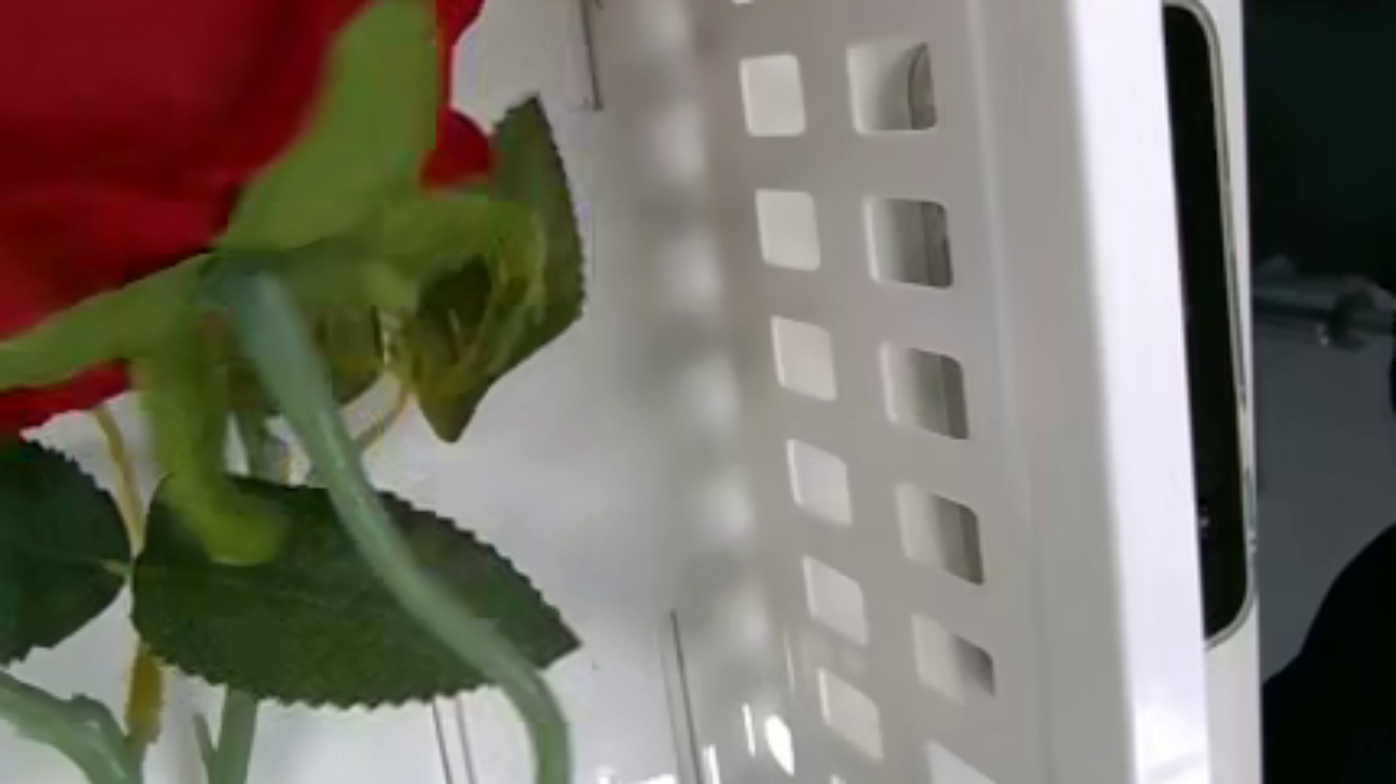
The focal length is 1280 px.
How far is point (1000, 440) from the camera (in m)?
0.197
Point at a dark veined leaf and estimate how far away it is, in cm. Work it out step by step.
Position in the image: (47, 548)
Opposite edges: (34, 445), (61, 641)
Size in the image = sqrt((61 - 34)^2 + (641 - 445)^2) = 198 px
Physical size ≈ 2.8 cm
Depth = focal length * physical size / size in the image = 1280 * 2.8 / 198 = 18.1 cm
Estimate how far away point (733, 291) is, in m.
0.257
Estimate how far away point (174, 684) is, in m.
0.230
